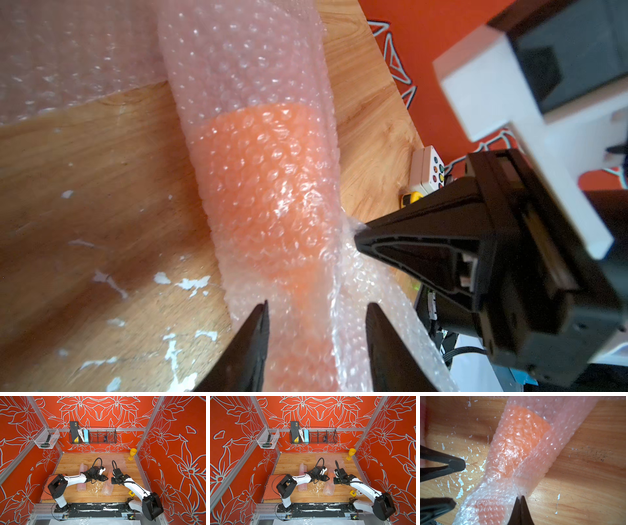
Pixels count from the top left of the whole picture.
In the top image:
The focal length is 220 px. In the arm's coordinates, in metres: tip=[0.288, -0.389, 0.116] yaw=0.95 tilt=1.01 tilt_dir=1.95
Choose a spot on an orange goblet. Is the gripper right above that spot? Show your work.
Orange goblet: pixel (264, 190)
Where the gripper would land: (232, 296)
Offset right in the image ≈ -0.012 m, ignoring height (the point only appears right of the landing spot because of the viewpoint)
Offset up in the image ≈ 0.060 m
Image right, in the arm's axes = (cos(yaw), sin(yaw)) = (cos(0.95), sin(0.95)) = (0.582, 0.813)
Image up, in the arm's axes = (-sin(yaw), cos(yaw)) = (-0.813, 0.582)
Move = offset right × image right + offset up × image up = -0.012 × (0.582, 0.813) + 0.060 × (-0.813, 0.582) = (-0.056, 0.025) m
New position = tip + move = (0.288, -0.389) + (-0.056, 0.025) = (0.232, -0.364) m
Length of the move = √((-0.056)² + 0.025²) = 0.061 m
Lined up (within 0.02 m)? 0.061 ≥ 0.02, so no
